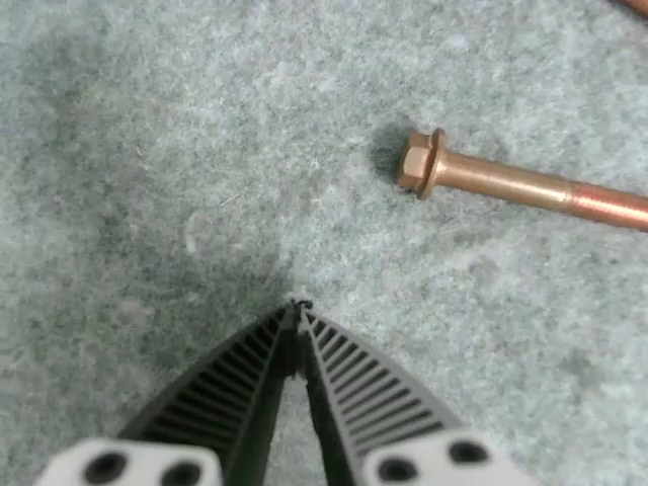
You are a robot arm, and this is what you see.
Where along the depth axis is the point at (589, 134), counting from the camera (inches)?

5.4 in

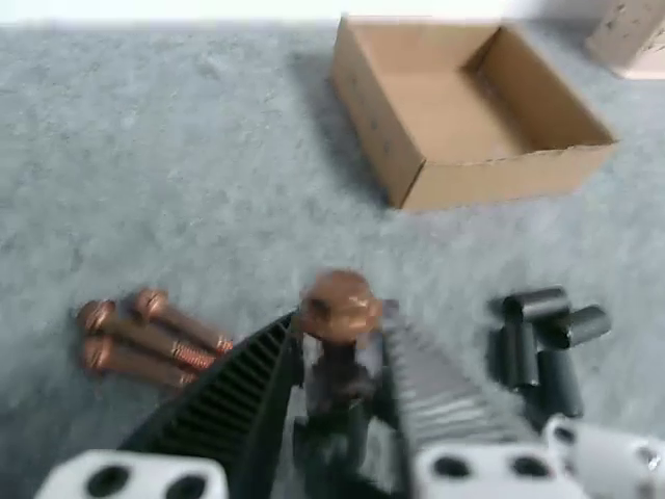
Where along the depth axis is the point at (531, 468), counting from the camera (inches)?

3.1 in

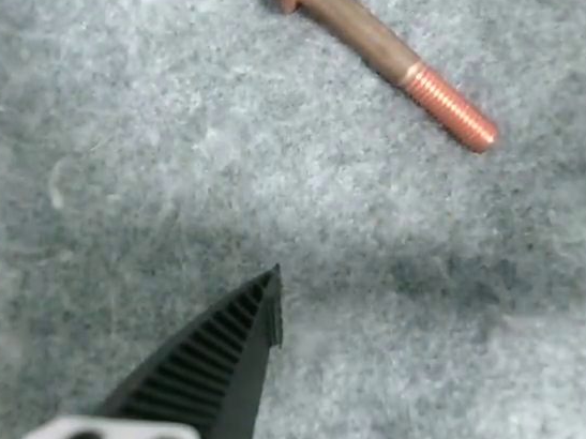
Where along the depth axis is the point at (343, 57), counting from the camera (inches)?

5.4 in

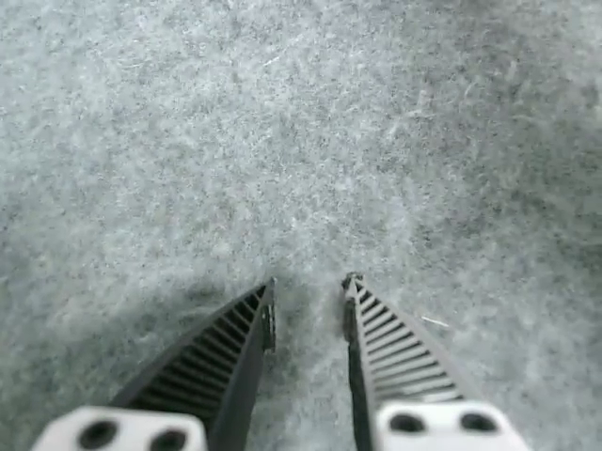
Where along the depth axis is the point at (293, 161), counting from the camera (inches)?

6.9 in

